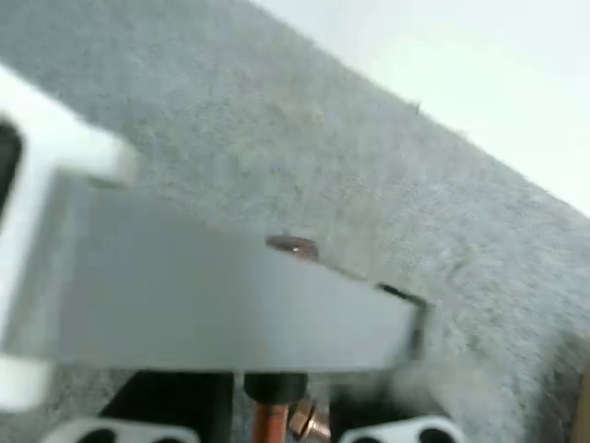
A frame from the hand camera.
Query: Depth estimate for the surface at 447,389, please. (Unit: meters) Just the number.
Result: 0.219
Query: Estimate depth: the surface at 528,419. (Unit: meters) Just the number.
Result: 0.219
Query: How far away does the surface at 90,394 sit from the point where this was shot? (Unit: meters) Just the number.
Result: 0.173
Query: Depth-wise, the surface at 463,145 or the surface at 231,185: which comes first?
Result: surface at 231,185
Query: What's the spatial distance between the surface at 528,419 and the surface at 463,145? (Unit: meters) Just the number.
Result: 0.281
